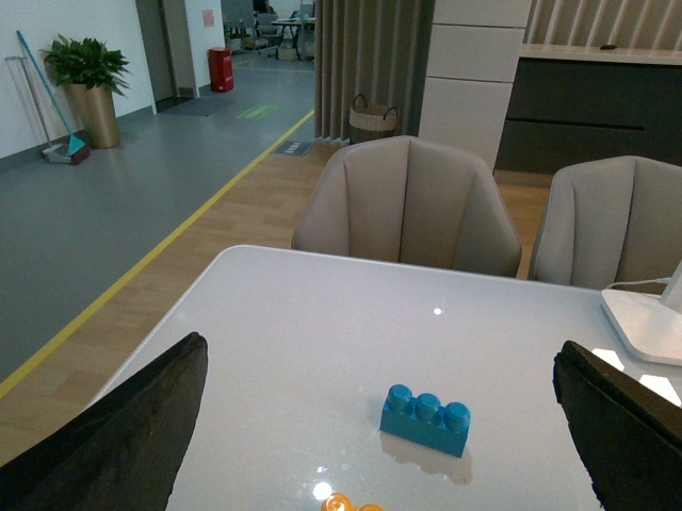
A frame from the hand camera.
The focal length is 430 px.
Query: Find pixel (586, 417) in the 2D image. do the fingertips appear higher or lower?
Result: higher
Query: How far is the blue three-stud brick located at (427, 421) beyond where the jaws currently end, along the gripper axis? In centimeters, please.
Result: 22.7 cm
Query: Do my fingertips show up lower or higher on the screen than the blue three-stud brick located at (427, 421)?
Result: higher
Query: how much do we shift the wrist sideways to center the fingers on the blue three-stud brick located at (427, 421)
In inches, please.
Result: 3.3 in right
